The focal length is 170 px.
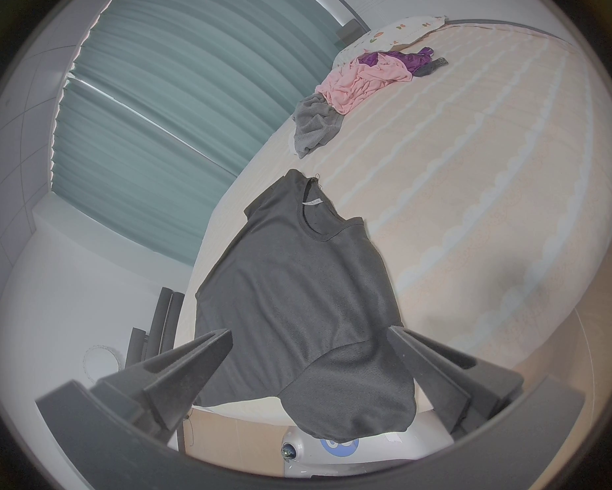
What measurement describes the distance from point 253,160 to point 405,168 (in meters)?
1.16

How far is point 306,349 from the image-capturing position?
0.588 feet

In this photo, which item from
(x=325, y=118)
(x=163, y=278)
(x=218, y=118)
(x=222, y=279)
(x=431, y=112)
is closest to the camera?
(x=431, y=112)

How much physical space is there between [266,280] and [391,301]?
218 mm

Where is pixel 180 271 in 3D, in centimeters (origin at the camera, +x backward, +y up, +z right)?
(-212.5, -37.7, -182.4)

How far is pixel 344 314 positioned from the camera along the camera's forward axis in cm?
17.1

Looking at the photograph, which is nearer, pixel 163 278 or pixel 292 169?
pixel 292 169

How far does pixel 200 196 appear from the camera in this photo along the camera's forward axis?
1654 millimetres

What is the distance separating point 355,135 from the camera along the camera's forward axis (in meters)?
0.32

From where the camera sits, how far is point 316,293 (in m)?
0.21

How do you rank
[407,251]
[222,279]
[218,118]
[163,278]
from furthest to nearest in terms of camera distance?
[163,278], [218,118], [222,279], [407,251]

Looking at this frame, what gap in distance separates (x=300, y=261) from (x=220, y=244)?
0.56 m

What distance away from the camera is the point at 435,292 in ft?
0.40

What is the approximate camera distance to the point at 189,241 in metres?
2.05

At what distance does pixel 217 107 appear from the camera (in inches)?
43.03

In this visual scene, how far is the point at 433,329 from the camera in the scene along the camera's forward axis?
111 millimetres

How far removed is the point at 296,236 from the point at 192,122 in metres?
1.64

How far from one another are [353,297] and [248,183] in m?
0.83

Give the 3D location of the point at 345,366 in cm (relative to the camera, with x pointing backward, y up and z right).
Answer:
(-13.7, -11.3, 3.7)

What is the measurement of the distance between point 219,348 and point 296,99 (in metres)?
1.70

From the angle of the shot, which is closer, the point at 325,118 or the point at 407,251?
the point at 407,251

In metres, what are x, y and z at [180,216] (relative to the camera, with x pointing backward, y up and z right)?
(-1.761, 0.343, -1.516)

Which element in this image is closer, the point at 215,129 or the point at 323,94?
the point at 323,94
